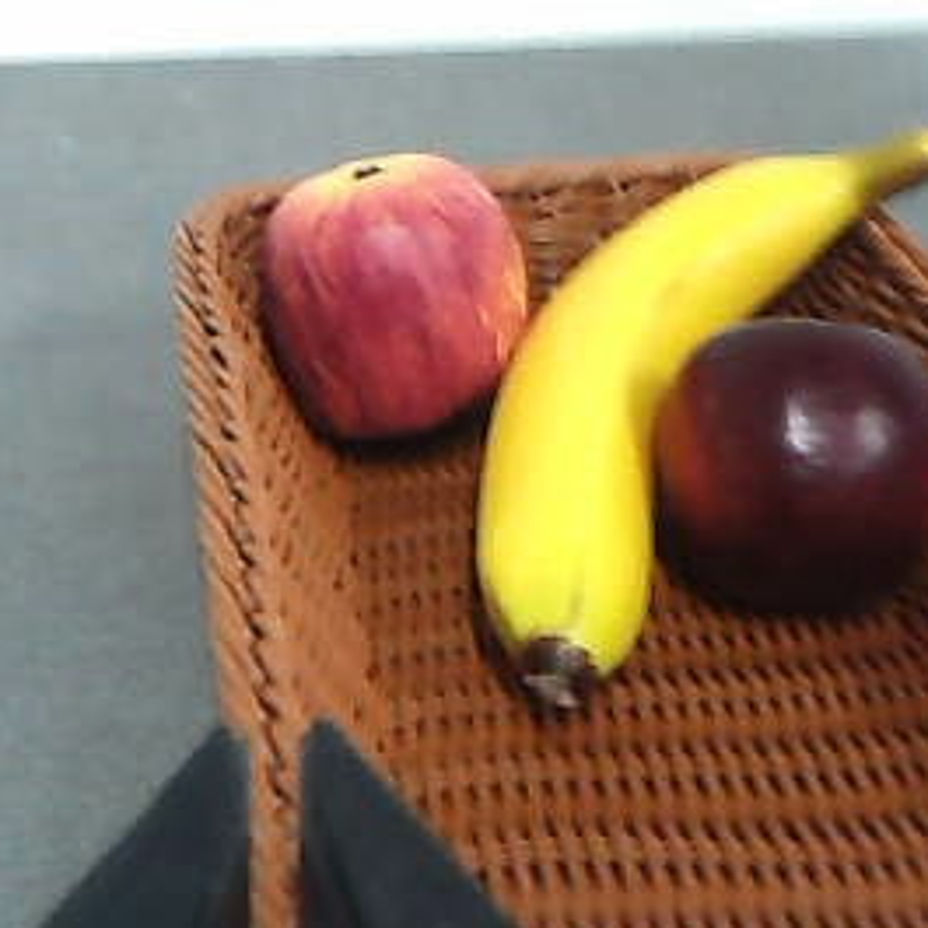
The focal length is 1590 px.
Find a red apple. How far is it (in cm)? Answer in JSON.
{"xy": [393, 285], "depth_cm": 39.6}
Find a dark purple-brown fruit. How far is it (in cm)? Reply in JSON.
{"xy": [800, 460], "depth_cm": 34.5}
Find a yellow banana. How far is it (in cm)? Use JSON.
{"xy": [618, 407], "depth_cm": 38.0}
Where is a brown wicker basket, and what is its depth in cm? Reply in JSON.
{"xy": [880, 845], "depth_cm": 31.7}
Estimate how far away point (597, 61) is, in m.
0.721
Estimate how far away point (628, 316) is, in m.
0.404
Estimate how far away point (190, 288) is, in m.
0.412
